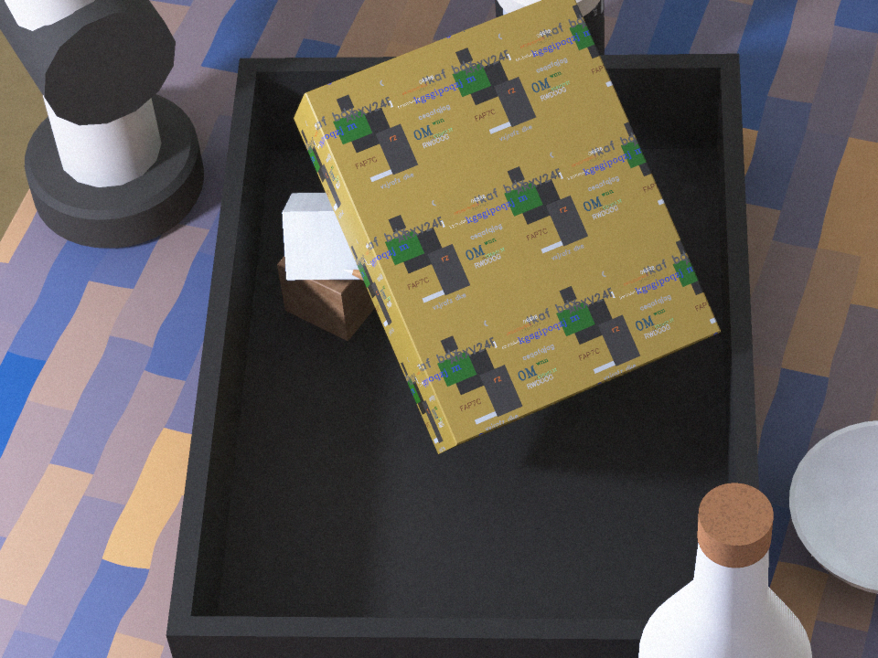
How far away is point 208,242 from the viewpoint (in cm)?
146.3

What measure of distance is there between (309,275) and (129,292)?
146 millimetres

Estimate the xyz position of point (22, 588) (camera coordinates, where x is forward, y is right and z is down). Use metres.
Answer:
(1.320, -0.229, 0.142)

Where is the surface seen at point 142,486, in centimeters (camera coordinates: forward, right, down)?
(135.7, -16.8, 8.9)

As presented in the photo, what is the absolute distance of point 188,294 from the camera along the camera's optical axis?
143.9 cm

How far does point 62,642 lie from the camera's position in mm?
1298

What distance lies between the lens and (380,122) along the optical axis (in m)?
1.27

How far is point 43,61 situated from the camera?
133.4 cm

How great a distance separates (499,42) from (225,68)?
1.038 feet

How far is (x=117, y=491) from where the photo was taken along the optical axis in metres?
1.36

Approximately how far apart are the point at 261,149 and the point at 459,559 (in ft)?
1.00

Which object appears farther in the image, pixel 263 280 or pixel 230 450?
pixel 263 280

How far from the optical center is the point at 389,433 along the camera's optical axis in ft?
4.48

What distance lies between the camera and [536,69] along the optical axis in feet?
4.22

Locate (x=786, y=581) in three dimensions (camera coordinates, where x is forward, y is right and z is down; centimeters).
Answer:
(129.5, 18.7, 13.6)

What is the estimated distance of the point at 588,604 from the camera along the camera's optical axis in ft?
4.23

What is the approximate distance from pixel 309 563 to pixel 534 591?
0.409 feet

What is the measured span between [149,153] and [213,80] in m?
0.11

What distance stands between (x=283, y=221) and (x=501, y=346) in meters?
0.16
